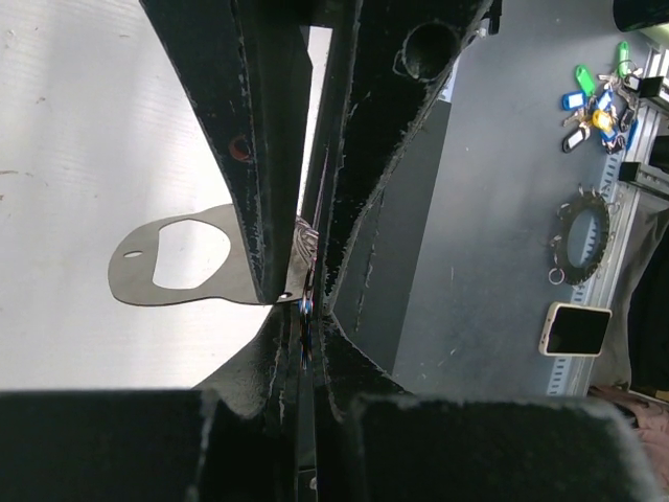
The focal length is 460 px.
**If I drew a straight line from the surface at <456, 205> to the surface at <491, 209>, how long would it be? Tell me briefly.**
Estimated: 6.3 centimeters.

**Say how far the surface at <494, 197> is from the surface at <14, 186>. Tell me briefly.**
Close to 49.6 centimeters.

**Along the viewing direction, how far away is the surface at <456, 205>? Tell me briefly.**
Somewhere near 53.3 centimeters.

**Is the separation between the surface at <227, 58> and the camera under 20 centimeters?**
yep

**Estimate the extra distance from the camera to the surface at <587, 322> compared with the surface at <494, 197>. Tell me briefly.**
Close to 15.2 centimeters.

